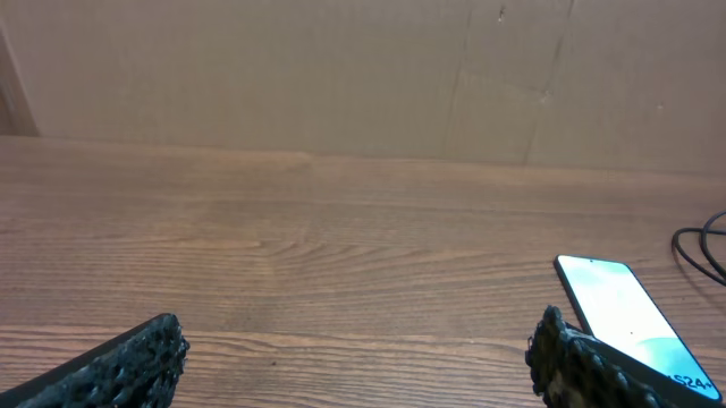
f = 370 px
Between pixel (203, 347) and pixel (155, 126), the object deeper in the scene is pixel (155, 126).
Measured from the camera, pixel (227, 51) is 54.3 cm away.
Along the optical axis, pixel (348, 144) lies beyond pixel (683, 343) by 31.4 cm.
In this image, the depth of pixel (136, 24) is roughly 52.2 cm.
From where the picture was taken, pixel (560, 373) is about 8.4 cm away.
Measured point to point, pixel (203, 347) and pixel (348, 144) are 40.9 cm apart.
